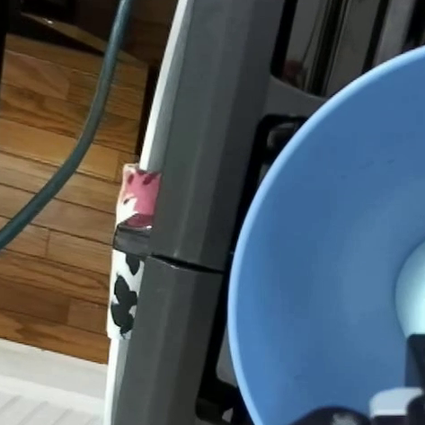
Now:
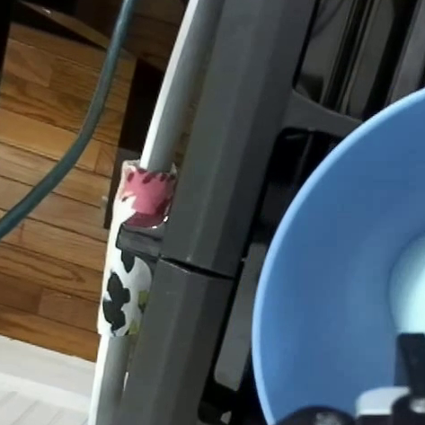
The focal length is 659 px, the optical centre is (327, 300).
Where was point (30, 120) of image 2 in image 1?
[51, 134]
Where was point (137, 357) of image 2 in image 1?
[131, 356]
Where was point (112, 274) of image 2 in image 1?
[118, 277]
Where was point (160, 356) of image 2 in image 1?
[153, 354]
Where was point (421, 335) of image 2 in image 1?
moved
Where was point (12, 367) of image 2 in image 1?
[43, 377]
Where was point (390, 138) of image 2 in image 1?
[364, 116]
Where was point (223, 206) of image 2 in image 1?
[207, 198]
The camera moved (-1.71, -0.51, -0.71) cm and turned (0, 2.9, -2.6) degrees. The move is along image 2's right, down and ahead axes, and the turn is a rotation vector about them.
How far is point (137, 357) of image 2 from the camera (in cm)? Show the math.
Same point in image 1: (131, 356)
Lens distortion: small
Without the rotation = (131, 356) rotated by (0, -2.9, 2.6) degrees = (92, 347)
Disparity in x = 92 − 137 = -45 px
Pixels from centre = 92 − 327 = -235 px
Depth = (focal length × move right − pixels from centre × move ahead) ÷ disparity = (659 × (-1.71) − (-235) × (-0.71)) ÷ (-45) = (-1126.89 − 166.85) ÷ (-45) = -1293.74 ÷ (-45) = 28.7 cm
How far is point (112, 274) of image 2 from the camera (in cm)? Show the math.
Same point in image 1: (118, 277)
Lens distortion: small
Without the rotation = (118, 277) rotated by (0, -2.9, 2.6) degrees = (82, 266)
Disparity in x = 82 − 112 = -30 px
Pixels from centre = 82 − 327 = -245 px
Depth = (focal length × move right − pixels from centre × move ahead) ÷ disparity = (659 × (-1.71) − (-245) × (-0.71)) ÷ (-30) = (-1126.89 − 173.95) ÷ (-30) = -1300.84 ÷ (-30) = 43.4 cm
